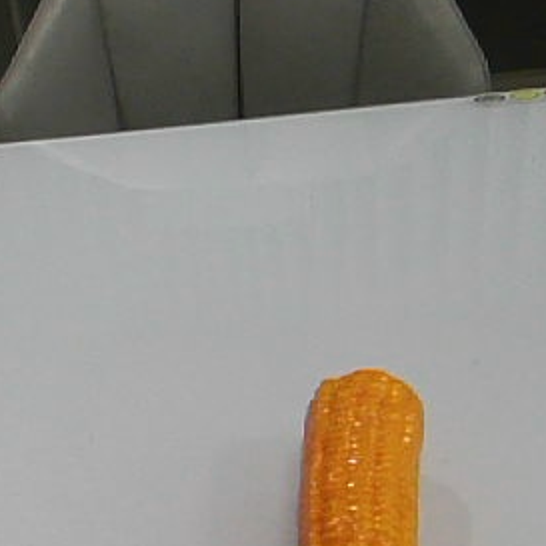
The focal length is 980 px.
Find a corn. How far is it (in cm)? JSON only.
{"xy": [363, 431], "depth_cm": 36.7}
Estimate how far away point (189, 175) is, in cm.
76.3
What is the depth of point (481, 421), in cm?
43.5
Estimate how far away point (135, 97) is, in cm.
100.3
